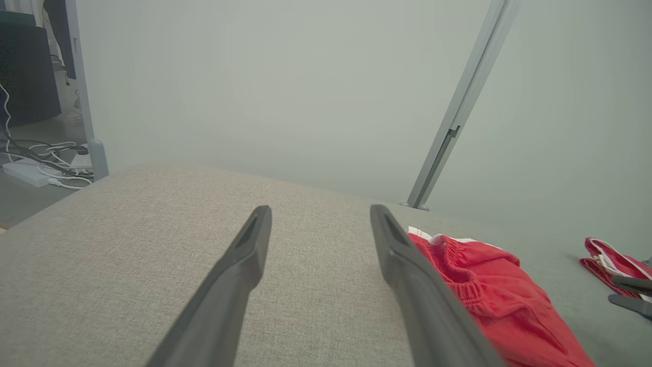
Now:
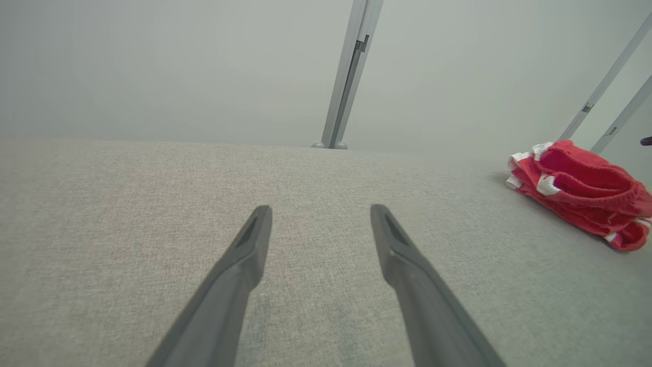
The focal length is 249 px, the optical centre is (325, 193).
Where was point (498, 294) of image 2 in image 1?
hidden
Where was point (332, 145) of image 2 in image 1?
[416, 206]
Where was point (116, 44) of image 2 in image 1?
[285, 121]
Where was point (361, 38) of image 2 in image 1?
[453, 128]
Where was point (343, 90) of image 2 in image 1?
[432, 165]
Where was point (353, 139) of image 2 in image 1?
[436, 205]
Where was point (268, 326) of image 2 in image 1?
[383, 291]
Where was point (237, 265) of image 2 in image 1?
on the gripper
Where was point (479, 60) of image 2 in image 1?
[566, 151]
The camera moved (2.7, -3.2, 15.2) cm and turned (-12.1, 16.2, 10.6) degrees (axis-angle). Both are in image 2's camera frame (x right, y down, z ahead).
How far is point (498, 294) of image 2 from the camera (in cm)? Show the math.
In image 1: hidden, so can't triangulate
Depth ~ 18.3 cm
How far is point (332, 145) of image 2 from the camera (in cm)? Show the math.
In image 1: (416, 206)
Lens distortion: small
Corrected for the turn = (416, 206) rotated by (12.1, -16.2, -10.6) degrees = (339, 144)
Disparity in x = 339 - 332 = 7 px, too small to triangulate
Depth ~ 69.5 cm
